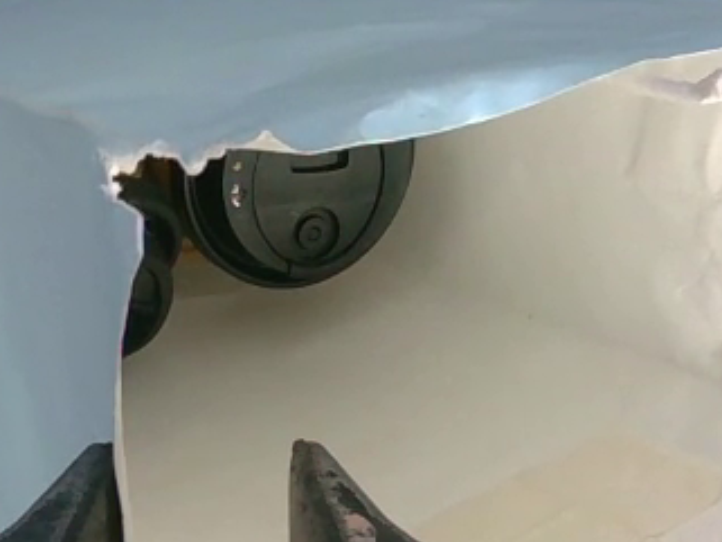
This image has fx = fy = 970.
How far away from the viewer does point <394, 167> sit?
0.344m
Between point <349, 419> and point <358, 266>, what's closest to the camera?
point <349, 419>
How far does point <394, 167> sit from point <291, 226>?
0.044m
Give the 3D distance separating point <358, 266> and point <349, 419>.
0.092m
I want the one farther from the camera, point <291, 226> or point <241, 466>.
point <291, 226>
depth from camera for point <268, 277>
0.333m
Estimate the true distance between point <268, 277> and point <567, 349>.
0.100m
